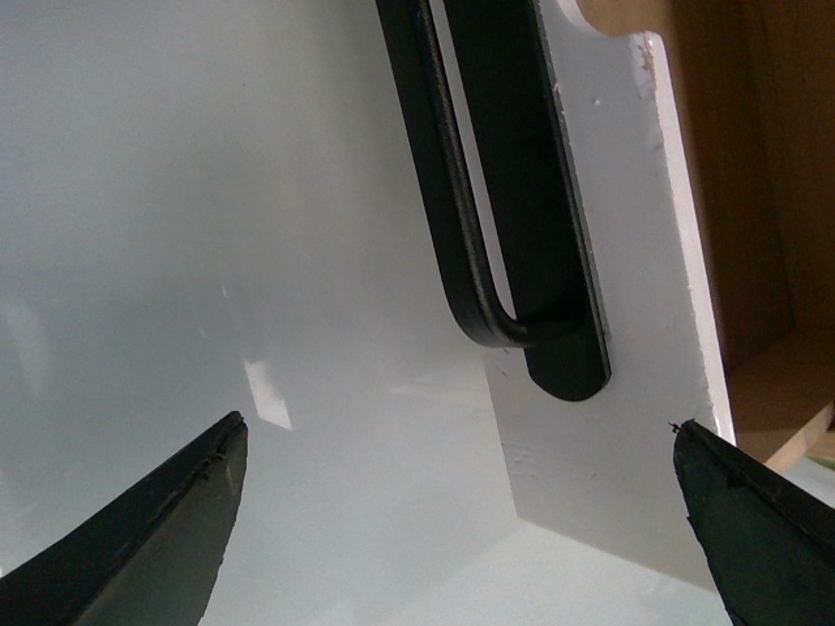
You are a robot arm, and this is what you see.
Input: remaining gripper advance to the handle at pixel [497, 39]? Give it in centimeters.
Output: I'd say 7.4 cm.
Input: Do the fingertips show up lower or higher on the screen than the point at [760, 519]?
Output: The fingertips are higher in the shot.
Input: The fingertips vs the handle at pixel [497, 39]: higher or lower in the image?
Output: In the image, the fingertips appear lower than the handle at pixel [497, 39].
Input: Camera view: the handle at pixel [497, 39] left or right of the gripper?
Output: Right.
